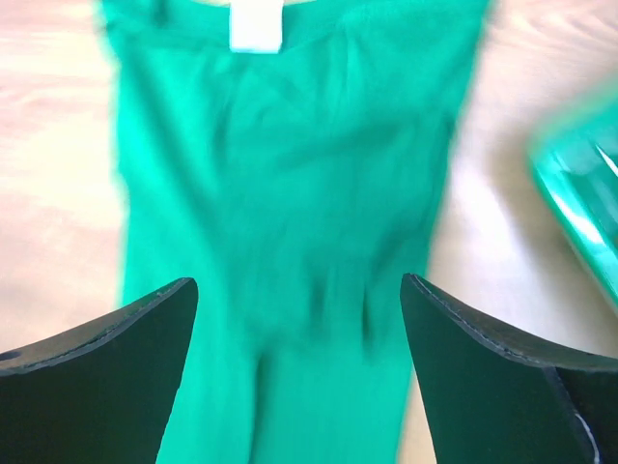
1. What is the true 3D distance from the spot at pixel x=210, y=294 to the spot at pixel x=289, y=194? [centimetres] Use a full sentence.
The 3D distance between the spot at pixel x=210, y=294 and the spot at pixel x=289, y=194 comes to 9.1 cm.
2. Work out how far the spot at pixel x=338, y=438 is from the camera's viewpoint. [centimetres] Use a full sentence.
The estimated depth of the spot at pixel x=338, y=438 from the camera is 25.8 cm.
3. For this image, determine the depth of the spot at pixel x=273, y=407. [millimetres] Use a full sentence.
From the lens, the spot at pixel x=273, y=407 is about 268 mm away.
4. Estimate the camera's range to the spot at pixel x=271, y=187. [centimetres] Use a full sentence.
The distance from the camera to the spot at pixel x=271, y=187 is 24.8 cm.
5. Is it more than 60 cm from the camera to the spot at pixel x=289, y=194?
Nope
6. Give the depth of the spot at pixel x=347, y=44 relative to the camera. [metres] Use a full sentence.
Looking through the camera, the spot at pixel x=347, y=44 is about 0.228 m away.
